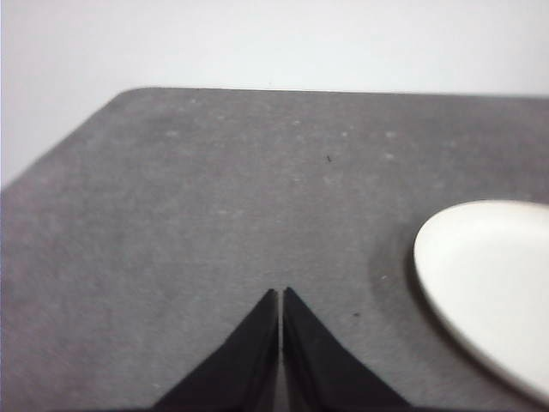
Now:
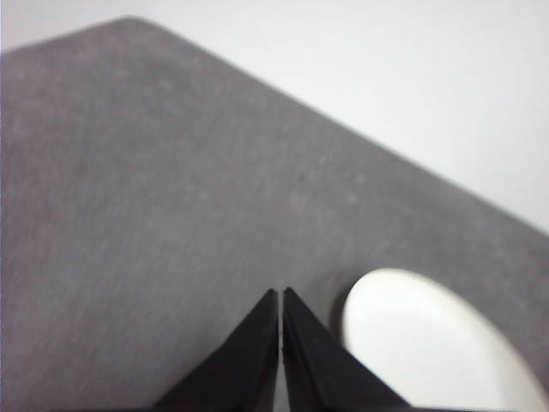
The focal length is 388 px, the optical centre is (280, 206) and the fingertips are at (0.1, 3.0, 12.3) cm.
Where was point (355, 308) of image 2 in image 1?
[424, 258]
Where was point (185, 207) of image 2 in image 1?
[223, 231]
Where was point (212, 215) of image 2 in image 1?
[251, 228]
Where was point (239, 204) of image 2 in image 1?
[275, 208]
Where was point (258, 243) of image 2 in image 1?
[305, 236]
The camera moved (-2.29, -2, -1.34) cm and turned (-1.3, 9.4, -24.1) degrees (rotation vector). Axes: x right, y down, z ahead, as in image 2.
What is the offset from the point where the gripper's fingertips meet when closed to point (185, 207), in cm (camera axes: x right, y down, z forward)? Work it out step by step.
Match in image 1: (223, 231)
Lens distortion: small
Without the rotation = (223, 231) rotated by (1.3, -9.4, 24.1) degrees = (154, 183)
Parallax in x = 154 - 185 = -31 px
Pixels from centre = 154 - 280 = -126 px
Depth = (focal length · move right - pixels from centre · move ahead) / parallax = (388 · (-2.29) - (-126) · (-1.34)) / (-31) = (-888.52 - 168.84) / (-31) = -1057.36 / (-31) = 34.1 cm
Right of the camera = (x - centre x) · depth / focal length = (185 - 280) · 34.1 / 388 = -8.3 cm
Down from the camera = (y - centre y) · depth / focal length = (207 - 206) · 34.1 / 388 = 0.1 cm
Offset = (right, down, depth) - fingertips = (-8.3, 0.1, 34.1) - (0.1, 3.0, 12.3) = (-8.4, -2.9, 21.8) cm
If I closed now, would that point be between the fingertips? no
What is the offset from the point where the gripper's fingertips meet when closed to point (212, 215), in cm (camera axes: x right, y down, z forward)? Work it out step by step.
Match in image 1: (251, 228)
Lens distortion: small
Without the rotation = (251, 228) rotated by (1.3, -9.4, 24.1) degrees = (183, 192)
Parallax in x = 183 - 212 = -29 px
Pixels from centre = 183 - 280 = -97 px
Depth = (focal length · move right - pixels from centre · move ahead) / parallax = (388 · (-2.29) - (-97) · (-1.34)) / (-29) = (-888.52 - 129.98) / (-29) = -1018.5 / (-29) = 35.1 cm
Right of the camera = (x - centre x) · depth / focal length = (212 - 280) · 35.1 / 388 = -6.2 cm
Down from the camera = (y - centre y) · depth / focal length = (215 - 206) · 35.1 / 388 = 0.8 cm
Offset = (right, down, depth) - fingertips = (-6.2, 0.8, 35.1) - (0.1, 3.0, 12.3) = (-6.3, -2.2, 22.8) cm
If I closed now, would that point be between the fingertips? no
